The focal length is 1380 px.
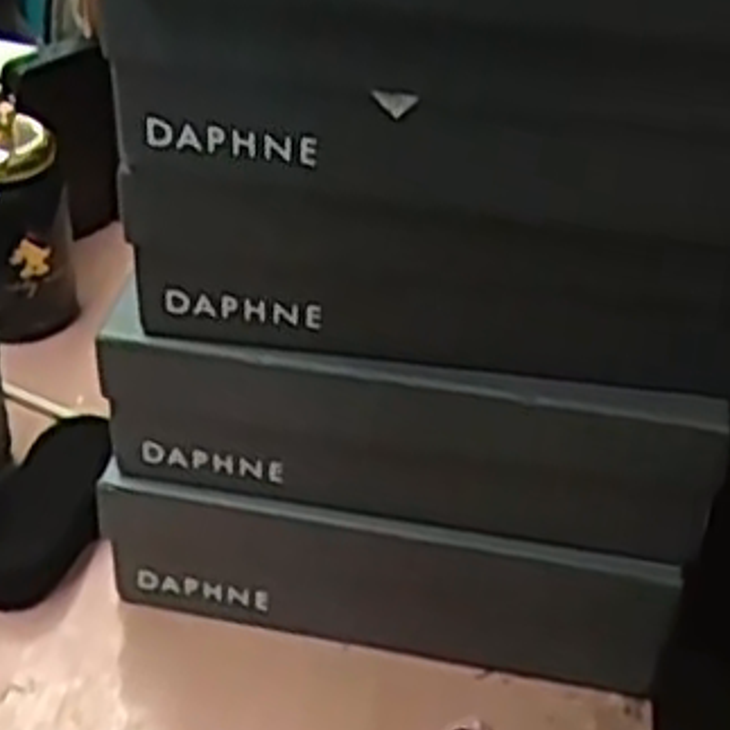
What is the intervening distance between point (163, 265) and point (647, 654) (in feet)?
1.027

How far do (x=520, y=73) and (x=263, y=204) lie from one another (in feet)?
0.427

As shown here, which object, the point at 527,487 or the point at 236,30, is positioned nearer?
the point at 236,30

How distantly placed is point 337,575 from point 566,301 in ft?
0.703

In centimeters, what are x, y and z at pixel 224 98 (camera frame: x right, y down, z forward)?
(-5.6, -10.6, 54.7)

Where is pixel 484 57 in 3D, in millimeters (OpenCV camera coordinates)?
(45, -116, 515)

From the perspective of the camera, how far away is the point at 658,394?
62.5 centimetres

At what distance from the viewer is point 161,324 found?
645 mm

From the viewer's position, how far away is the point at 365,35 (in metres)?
0.511

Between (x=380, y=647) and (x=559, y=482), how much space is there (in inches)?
6.47

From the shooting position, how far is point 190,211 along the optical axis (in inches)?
23.46

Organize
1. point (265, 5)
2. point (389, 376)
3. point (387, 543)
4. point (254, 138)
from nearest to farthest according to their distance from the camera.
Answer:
point (265, 5) < point (254, 138) < point (389, 376) < point (387, 543)

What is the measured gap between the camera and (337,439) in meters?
0.666

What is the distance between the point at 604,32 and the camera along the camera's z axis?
48.5 centimetres

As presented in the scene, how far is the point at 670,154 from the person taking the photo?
0.523 meters

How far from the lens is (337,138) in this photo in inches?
21.74

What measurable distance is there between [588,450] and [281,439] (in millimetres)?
149

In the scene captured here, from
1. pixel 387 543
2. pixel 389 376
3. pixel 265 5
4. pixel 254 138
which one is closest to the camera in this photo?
pixel 265 5

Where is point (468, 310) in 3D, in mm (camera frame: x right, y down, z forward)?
(46, -24, 612)

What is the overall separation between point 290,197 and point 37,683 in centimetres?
30.9

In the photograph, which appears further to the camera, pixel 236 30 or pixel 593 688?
pixel 593 688

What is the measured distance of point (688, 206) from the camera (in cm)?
54.2

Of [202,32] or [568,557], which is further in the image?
[568,557]
